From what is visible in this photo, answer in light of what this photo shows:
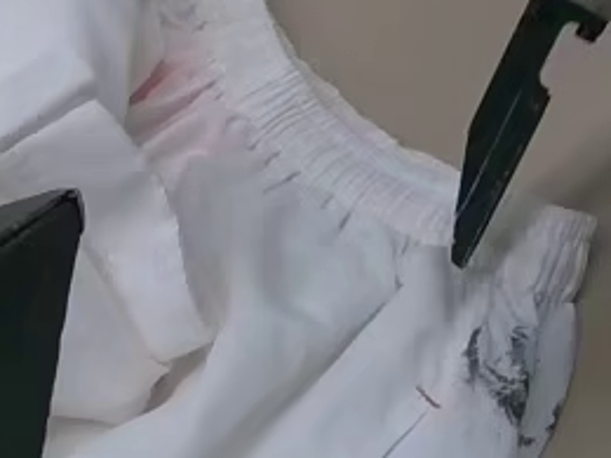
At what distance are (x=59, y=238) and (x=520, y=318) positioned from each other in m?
0.191

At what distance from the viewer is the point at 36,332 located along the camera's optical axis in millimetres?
88

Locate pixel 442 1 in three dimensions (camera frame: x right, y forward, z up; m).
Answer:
(0.056, 0.382, 0.094)

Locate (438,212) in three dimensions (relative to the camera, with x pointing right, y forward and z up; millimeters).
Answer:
(41, 292, 5)

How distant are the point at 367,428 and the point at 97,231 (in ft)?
0.294

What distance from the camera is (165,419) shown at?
10.18 inches

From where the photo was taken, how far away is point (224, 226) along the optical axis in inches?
11.82

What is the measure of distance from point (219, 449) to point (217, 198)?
8.8cm

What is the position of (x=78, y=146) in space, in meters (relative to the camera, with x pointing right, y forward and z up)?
(-0.059, 0.240, 0.021)

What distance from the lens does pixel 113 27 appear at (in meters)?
0.332

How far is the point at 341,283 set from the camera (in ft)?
0.930

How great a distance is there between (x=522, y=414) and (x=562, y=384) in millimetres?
14

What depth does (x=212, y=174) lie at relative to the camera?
1.034ft

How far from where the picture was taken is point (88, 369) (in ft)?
0.867

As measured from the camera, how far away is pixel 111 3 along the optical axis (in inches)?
13.20

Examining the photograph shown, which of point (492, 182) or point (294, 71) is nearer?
point (492, 182)

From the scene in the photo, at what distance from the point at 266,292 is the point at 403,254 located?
0.043 m

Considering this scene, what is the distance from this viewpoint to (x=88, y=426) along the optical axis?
10.36 inches

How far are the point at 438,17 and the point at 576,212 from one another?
0.407ft
